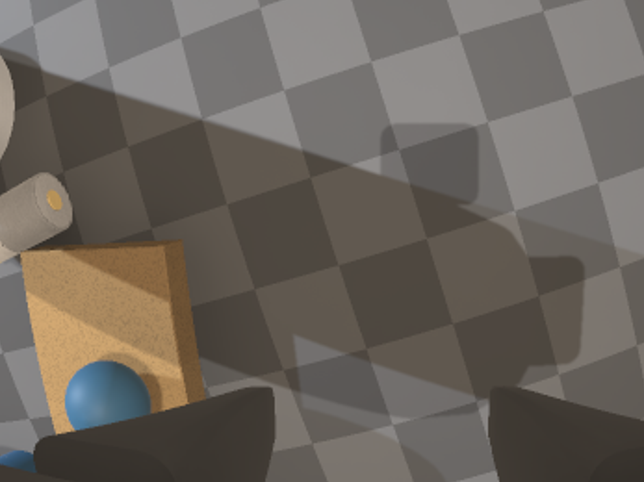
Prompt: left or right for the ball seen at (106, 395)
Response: left

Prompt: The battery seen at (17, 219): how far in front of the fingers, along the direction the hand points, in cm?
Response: 11.2 cm

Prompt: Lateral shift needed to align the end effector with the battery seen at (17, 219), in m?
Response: left: 0.185 m

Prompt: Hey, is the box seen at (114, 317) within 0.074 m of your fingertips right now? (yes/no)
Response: no

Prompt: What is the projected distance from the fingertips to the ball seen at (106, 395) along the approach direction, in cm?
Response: 8.4 cm

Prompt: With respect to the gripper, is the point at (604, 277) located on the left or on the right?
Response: right

